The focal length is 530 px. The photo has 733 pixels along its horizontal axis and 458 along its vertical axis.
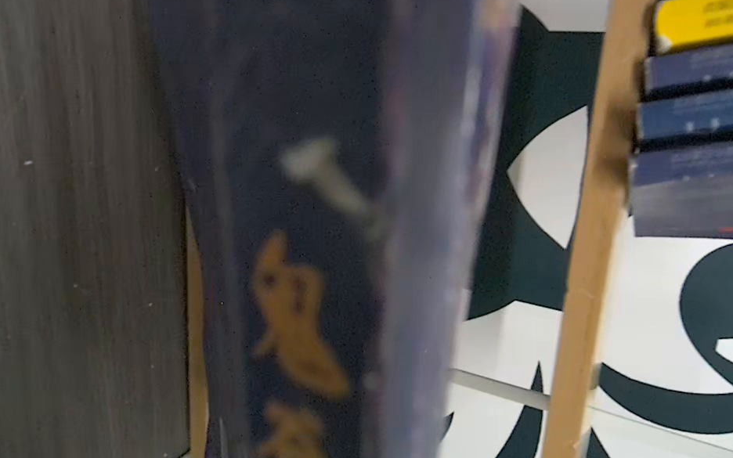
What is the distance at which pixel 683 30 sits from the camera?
0.14 meters

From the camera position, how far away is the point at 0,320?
204mm

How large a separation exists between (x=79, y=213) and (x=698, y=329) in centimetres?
47.0

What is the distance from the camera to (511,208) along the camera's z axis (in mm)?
497

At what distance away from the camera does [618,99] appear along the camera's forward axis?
5.83 inches

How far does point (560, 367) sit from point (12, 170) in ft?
0.68

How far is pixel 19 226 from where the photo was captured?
204 mm

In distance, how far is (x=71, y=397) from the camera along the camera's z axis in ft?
0.78

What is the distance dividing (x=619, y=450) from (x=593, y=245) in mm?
429

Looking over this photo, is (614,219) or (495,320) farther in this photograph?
(495,320)

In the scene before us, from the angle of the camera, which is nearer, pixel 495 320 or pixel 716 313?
pixel 716 313

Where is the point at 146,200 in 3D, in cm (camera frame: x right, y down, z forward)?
(-10.8, -1.3, 25.5)

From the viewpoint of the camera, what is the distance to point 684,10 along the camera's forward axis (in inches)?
5.35

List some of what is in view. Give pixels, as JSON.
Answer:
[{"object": "dark purple-blue book", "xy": [326, 147]}]

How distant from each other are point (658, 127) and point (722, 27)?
0.03 metres

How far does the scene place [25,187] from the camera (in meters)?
0.20

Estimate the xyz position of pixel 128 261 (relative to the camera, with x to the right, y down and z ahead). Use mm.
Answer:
(-114, 14, 251)

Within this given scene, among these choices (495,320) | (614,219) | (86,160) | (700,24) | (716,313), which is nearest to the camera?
(700,24)
